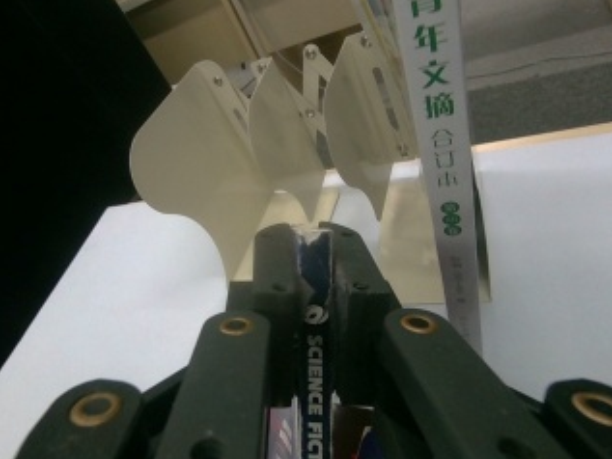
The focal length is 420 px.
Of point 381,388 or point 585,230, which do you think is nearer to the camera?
point 381,388

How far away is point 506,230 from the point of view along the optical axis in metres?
0.34

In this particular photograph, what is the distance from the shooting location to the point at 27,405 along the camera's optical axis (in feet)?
1.37

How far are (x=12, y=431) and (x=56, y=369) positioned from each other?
0.07 m

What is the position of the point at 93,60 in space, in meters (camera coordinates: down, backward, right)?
(-0.570, -1.347, -0.715)

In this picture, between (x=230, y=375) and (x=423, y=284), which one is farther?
(x=423, y=284)

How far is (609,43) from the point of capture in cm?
142.1

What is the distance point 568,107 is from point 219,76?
1.28 meters

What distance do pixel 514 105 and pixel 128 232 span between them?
1304 millimetres

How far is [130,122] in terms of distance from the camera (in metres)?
1.53

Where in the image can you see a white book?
(437, 143)

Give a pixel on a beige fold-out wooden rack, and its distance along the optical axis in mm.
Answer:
[215,180], 402 mm

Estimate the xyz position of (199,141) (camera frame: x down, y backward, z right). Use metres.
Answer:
(-0.081, -0.382, -0.099)

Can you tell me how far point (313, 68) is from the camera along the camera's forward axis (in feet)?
1.17

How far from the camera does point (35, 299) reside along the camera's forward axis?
4.260 feet

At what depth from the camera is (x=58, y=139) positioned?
1.41 m

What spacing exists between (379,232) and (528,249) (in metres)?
0.12

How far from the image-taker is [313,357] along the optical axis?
89mm

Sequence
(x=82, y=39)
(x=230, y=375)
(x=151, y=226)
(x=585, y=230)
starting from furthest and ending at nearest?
(x=82, y=39), (x=151, y=226), (x=585, y=230), (x=230, y=375)
